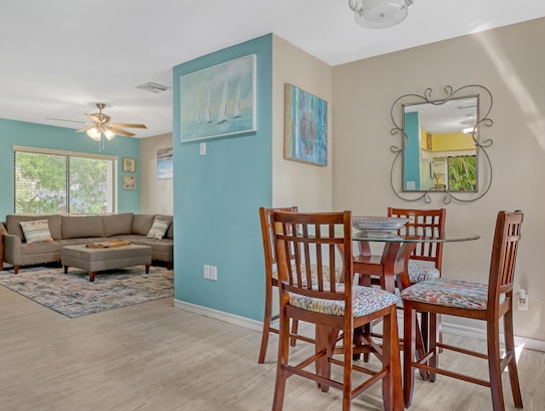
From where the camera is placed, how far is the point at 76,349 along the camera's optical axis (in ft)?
8.71

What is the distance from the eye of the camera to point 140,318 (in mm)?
3351

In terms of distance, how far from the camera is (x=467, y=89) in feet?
9.57

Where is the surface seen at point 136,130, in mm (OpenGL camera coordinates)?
(-2431, 1338, -7061)

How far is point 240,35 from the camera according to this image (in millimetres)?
2993

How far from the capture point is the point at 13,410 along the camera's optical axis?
1.88 m

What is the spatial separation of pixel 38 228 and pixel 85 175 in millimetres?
1574

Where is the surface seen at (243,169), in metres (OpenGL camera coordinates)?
(-0.23, 0.28, -3.13)

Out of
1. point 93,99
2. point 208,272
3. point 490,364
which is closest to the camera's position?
point 490,364

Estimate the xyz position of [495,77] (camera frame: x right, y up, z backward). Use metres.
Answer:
(1.61, 0.92, -2.79)

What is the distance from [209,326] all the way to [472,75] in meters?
2.78

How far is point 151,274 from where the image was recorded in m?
5.33

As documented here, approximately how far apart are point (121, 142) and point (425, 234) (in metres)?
6.59

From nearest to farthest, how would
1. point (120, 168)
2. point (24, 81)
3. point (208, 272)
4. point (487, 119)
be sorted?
point (487, 119)
point (208, 272)
point (24, 81)
point (120, 168)

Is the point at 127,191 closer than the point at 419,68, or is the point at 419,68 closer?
the point at 419,68

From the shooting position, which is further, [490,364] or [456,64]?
[456,64]

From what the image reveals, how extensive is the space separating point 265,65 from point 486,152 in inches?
69.2

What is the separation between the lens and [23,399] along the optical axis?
1985 mm

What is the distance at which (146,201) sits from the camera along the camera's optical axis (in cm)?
783

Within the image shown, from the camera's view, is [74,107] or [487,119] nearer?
[487,119]

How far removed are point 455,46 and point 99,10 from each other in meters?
2.57

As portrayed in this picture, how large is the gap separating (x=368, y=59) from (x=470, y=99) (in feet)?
3.16

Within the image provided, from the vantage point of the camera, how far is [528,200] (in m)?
2.66
